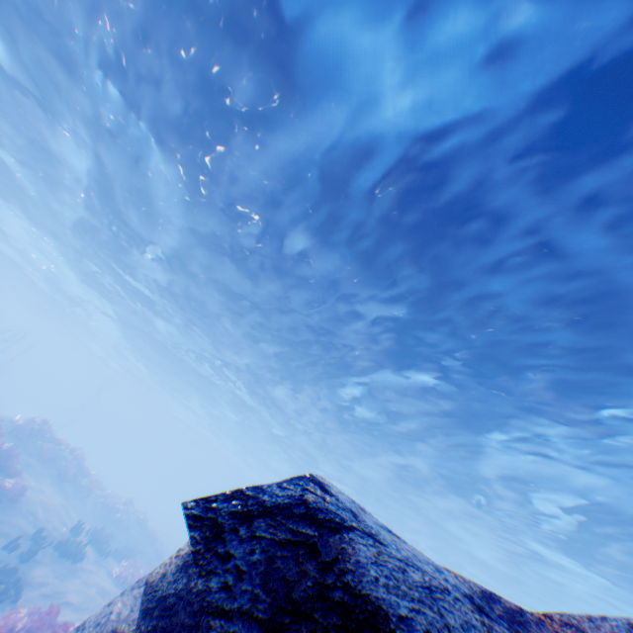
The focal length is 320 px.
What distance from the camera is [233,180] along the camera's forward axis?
10977mm

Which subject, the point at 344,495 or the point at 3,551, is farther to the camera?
the point at 3,551

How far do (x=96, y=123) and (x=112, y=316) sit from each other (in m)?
23.9

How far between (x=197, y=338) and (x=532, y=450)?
21.7 meters

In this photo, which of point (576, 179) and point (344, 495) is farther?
point (576, 179)

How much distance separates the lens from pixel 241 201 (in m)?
11.5

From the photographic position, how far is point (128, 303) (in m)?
26.3

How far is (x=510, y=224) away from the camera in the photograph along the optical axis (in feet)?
25.1

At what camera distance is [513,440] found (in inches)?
543

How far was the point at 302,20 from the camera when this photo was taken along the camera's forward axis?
6781mm

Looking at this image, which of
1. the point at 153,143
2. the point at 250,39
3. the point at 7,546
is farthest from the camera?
the point at 7,546

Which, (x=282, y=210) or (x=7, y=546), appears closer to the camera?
(x=282, y=210)

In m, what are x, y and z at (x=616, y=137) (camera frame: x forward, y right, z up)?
(5.75, 5.45, 3.24)

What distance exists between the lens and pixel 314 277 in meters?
12.6

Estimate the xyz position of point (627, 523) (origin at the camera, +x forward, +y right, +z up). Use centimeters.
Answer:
(1407, 1383, -921)

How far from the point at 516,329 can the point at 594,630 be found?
8914mm

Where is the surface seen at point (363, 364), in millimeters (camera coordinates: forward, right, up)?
(15344, 2278, -2326)

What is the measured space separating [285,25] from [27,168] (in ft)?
63.1

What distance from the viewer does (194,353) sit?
2733 centimetres

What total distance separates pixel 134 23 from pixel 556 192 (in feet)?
38.1

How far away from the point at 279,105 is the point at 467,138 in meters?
4.81

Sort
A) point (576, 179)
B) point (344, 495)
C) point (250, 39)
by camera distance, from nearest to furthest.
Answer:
point (344, 495), point (576, 179), point (250, 39)

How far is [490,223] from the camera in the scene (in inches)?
309
